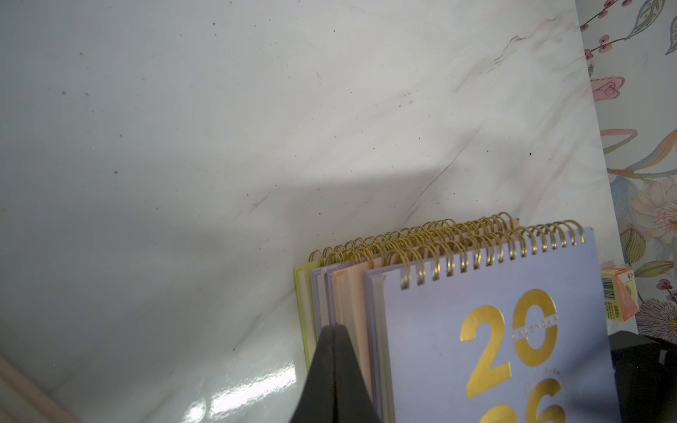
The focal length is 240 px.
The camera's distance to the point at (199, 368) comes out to 116 mm.
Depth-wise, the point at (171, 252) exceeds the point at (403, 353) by 27 mm.
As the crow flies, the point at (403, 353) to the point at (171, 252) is 113 mm.
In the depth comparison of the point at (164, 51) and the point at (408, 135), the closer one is the point at (164, 51).
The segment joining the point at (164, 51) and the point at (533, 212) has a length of 390 mm.
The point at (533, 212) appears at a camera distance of 298 mm.
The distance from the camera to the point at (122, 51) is 115 mm.
